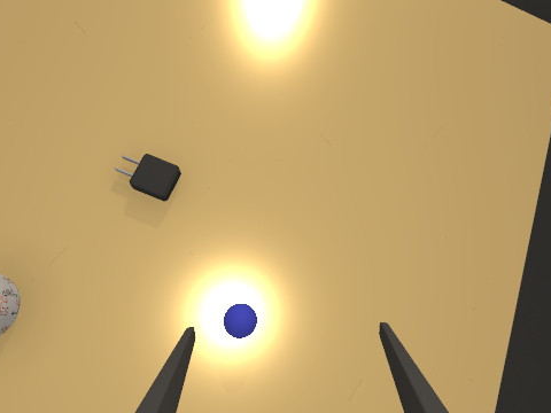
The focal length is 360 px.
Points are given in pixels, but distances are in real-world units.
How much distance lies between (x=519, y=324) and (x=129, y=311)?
1.292m

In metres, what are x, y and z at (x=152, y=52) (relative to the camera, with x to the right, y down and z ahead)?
(-0.124, -0.155, 0.366)

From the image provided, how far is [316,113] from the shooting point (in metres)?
0.369

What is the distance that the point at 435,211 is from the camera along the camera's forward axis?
35.5 centimetres

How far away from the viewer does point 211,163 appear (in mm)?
341

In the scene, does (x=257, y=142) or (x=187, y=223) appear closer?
(x=187, y=223)

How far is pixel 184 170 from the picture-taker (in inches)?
13.21

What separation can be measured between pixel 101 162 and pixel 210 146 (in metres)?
0.098

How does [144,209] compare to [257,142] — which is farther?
[257,142]

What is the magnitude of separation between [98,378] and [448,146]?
1.269ft

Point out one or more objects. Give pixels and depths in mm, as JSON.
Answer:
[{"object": "ball", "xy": [240, 320], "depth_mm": 279}, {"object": "plug", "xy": [153, 176], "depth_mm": 314}]

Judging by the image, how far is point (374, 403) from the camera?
29.9 centimetres

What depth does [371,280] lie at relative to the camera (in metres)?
0.328

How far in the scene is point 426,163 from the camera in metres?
0.369

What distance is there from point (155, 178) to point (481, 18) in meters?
0.426

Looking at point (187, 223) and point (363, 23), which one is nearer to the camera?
point (187, 223)

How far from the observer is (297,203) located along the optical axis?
0.340 meters

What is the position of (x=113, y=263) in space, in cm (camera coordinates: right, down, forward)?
(-13.6, 4.8, 30.6)
